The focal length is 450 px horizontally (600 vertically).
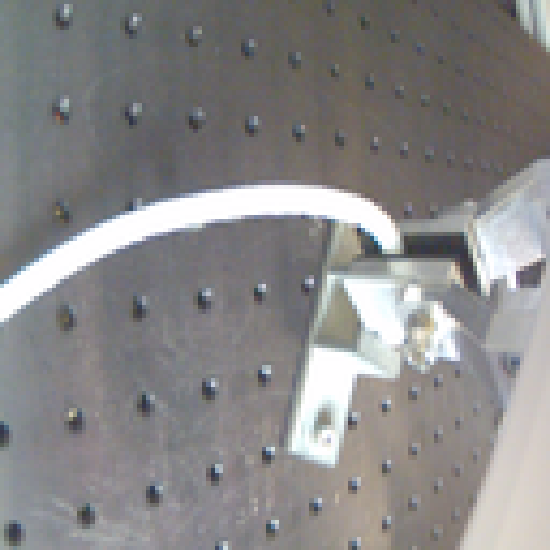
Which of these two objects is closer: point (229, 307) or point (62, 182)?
point (62, 182)

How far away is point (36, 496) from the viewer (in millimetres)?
124

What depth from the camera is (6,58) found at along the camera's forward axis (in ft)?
0.39

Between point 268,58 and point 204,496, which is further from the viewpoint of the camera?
point 268,58

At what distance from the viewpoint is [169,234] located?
0.507 feet

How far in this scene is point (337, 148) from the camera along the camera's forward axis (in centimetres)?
20.5

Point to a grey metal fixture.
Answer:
[358, 350]

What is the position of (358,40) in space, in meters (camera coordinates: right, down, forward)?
(0.045, -0.090, 0.217)

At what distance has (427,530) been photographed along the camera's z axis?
0.25 metres

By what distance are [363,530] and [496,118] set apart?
0.25m

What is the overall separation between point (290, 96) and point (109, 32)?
80 mm

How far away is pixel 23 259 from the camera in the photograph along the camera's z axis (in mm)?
124

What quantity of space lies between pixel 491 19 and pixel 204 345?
312mm

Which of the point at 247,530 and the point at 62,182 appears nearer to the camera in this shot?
the point at 62,182

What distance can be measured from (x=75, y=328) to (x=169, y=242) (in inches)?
1.57

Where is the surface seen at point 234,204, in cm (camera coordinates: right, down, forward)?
(-1.0, -1.4, 12.2)

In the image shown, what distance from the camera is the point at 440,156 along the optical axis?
10.19 inches

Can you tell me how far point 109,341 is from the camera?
5.53 inches
